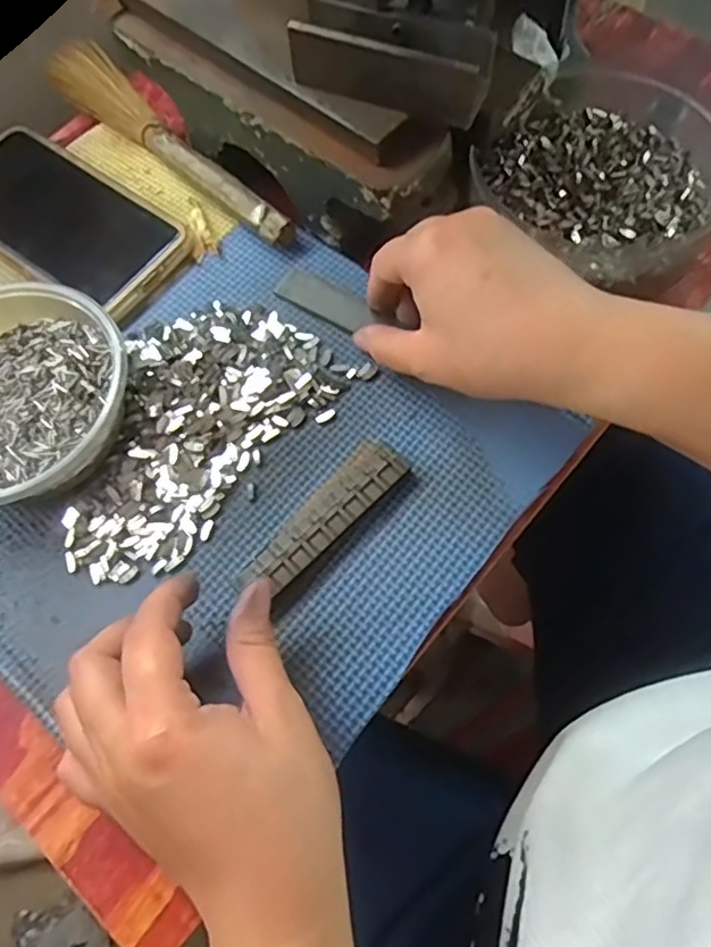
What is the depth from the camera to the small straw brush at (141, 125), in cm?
40.5
